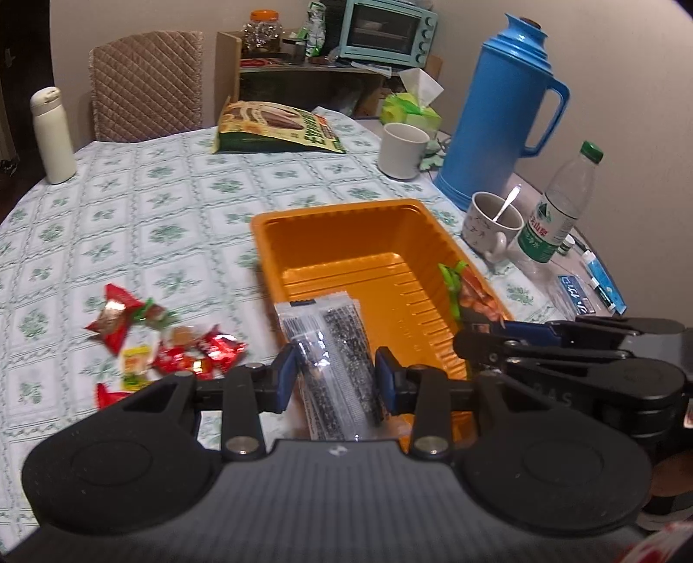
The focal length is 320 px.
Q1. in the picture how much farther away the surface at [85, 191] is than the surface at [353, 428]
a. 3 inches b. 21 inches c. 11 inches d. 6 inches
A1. c

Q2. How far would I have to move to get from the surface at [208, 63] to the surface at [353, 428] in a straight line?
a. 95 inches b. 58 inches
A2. b

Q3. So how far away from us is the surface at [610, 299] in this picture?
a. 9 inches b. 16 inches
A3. b

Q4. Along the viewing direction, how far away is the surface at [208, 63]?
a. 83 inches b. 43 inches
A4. b

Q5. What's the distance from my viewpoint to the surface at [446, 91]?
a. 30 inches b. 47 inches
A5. b

